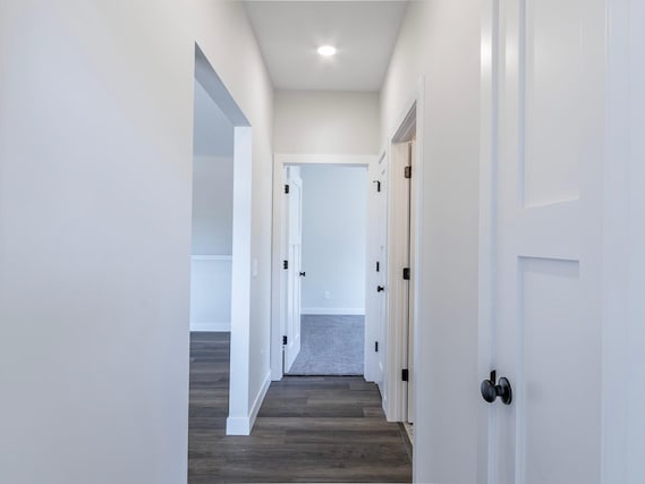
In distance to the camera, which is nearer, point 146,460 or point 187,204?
point 146,460

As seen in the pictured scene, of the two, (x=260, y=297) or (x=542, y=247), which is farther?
(x=260, y=297)

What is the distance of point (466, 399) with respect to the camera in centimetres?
121

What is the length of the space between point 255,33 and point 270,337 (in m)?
2.43

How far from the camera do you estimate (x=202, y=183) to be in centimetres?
538

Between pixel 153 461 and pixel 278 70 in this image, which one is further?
pixel 278 70

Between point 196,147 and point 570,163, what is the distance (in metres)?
5.01

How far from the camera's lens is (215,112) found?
4.03m

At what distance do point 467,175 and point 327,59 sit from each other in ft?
6.90

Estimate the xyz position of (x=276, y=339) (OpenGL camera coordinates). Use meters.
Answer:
(-0.42, -0.89, -3.47)

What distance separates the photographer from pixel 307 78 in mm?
3237

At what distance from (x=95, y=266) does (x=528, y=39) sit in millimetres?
1103

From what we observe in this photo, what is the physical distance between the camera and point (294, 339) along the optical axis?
13.0 feet

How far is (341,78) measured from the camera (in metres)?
3.21

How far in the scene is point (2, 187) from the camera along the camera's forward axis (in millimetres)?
663

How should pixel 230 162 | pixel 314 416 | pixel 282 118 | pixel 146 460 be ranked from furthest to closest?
pixel 230 162 > pixel 282 118 > pixel 314 416 > pixel 146 460

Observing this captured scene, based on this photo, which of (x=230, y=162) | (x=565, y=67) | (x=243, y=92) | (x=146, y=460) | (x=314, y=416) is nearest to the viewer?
(x=565, y=67)

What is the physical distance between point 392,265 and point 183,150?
1743 mm

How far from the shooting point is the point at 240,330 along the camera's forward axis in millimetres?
2521

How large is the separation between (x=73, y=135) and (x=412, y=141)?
2.30 metres

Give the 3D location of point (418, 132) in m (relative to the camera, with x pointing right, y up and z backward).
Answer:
(0.46, 0.52, -1.79)

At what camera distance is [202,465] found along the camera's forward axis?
2.19 m

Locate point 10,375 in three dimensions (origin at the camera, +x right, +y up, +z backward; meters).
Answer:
(-0.55, -0.23, -0.68)
